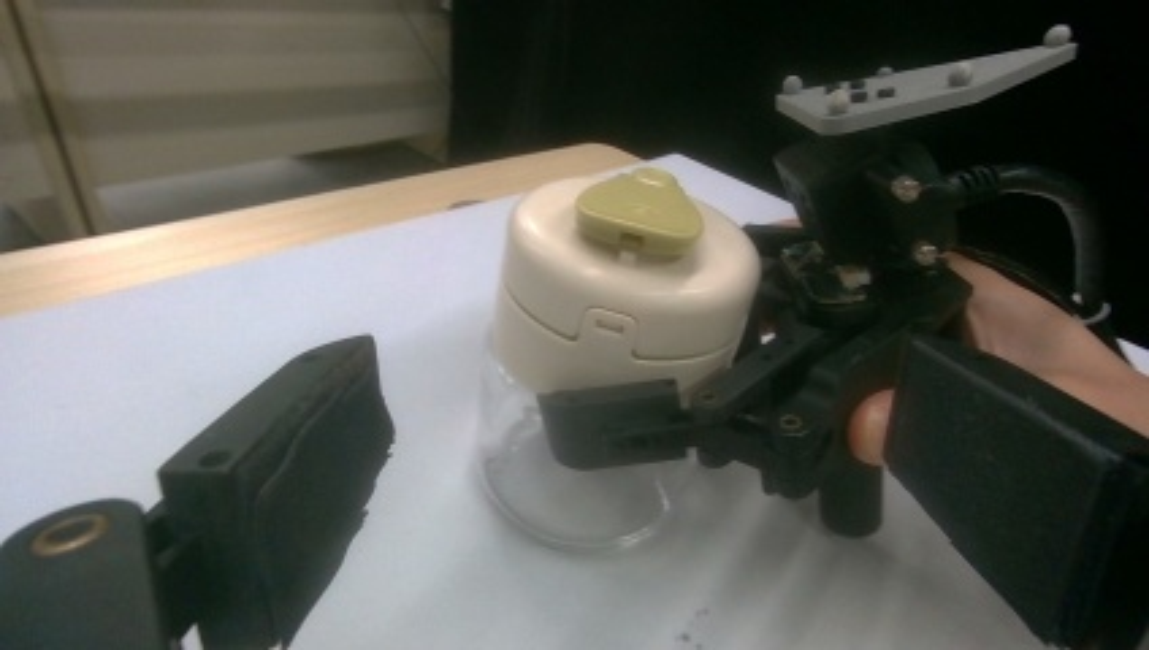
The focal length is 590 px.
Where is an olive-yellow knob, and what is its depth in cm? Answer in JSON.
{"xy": [640, 212], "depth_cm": 15.6}
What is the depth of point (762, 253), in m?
0.22
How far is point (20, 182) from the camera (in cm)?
110.4
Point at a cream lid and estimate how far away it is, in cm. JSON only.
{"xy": [624, 291], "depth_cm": 15.2}
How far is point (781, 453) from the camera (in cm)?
13.7
